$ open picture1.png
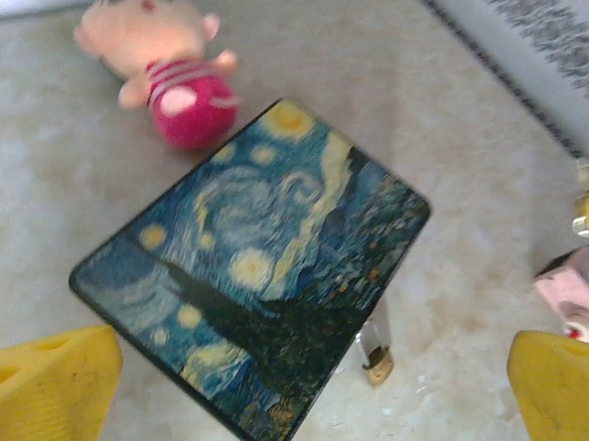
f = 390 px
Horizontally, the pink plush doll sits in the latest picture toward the left.
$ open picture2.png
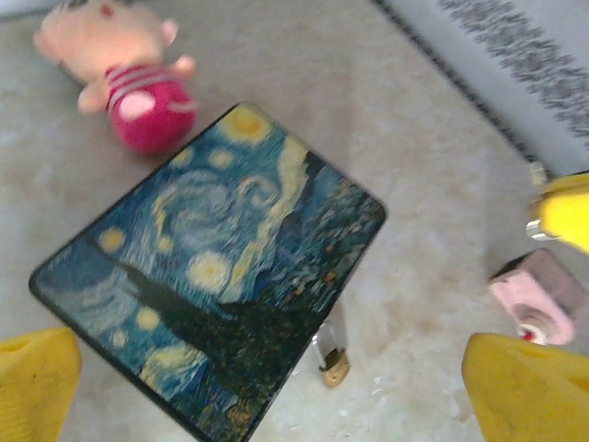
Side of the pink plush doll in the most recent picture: left.
